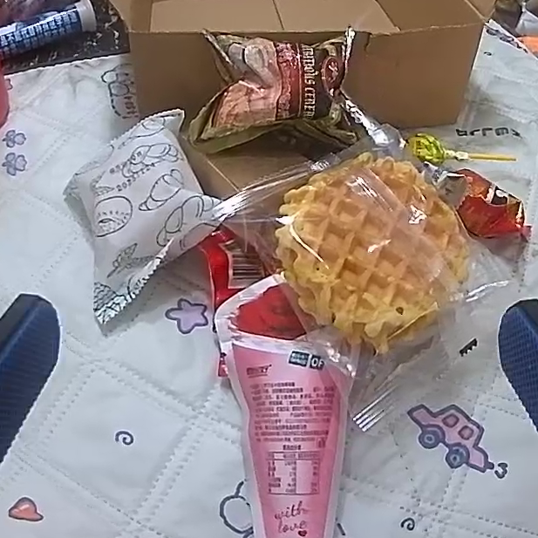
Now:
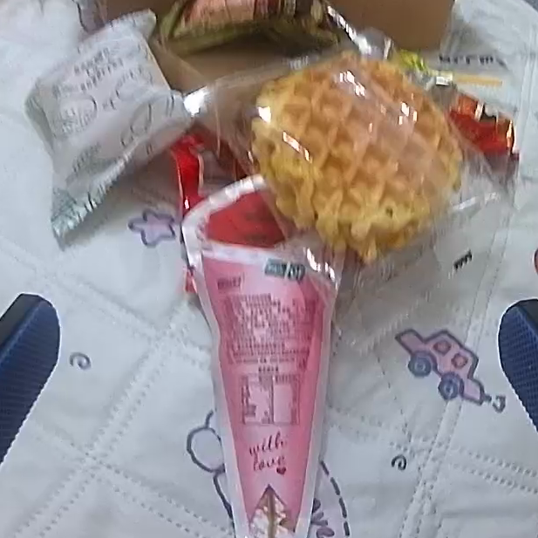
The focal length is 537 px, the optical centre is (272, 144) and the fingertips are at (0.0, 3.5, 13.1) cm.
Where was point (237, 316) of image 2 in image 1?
[264, 400]
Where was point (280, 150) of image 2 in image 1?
[301, 257]
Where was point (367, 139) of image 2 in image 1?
[380, 243]
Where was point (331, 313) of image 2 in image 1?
[348, 398]
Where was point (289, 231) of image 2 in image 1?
[309, 325]
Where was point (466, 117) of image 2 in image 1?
[478, 200]
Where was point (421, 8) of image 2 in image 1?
[438, 87]
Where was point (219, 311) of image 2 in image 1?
[248, 395]
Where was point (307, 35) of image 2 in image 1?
[327, 134]
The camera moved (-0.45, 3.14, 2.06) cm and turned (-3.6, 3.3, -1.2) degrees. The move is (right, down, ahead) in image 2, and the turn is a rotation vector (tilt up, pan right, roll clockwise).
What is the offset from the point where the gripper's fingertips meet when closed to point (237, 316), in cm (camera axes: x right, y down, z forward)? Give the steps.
Match in image 1: (264, 400)
Lens distortion: too large to triangulate
Depth by eye: about 20.3 cm
Right of the camera: about -1.4 cm
Down from the camera: about 6.8 cm
From the fingertips = (right, down, depth) - fingertips = (-1.4, 6.8, 20.3) - (0.0, 3.5, 13.1) = (-1.4, 3.3, 7.2) cm
Is that point where the fingertips would close? no
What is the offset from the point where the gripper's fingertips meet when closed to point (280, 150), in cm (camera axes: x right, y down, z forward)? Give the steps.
Match in image 1: (301, 257)
Lens distortion: small
Corrected for the turn = (301, 257) rotated by (3.6, -3.3, 1.2) degrees = (268, 222)
Parallax in y = 222 - 150 = 72 px
Pixels from centre = 222 - 144 = 78 px
Depth = (focal length * move down - pixels from centre * move ahead) / parallax = (537 * 3.14 - 78 * 2.06) / 72 = (1686.18 - 160.68) / 72 = 1525.5 / 72 = 21.2 cm
Right of the camera = (x - centre x) * depth / focal length = (280 - 272) * 21.2 / 537 = 0.3 cm
Down from the camera = (y - centre y) * depth / focal length = (150 - 144) * 21.2 / 537 = 0.2 cm
From the fingertips = (right, down, depth) - fingertips = (0.3, 0.2, 21.2) - (0.0, 3.5, 13.1) = (0.3, -3.3, 8.1) cm
Is that point where the fingertips would close? no
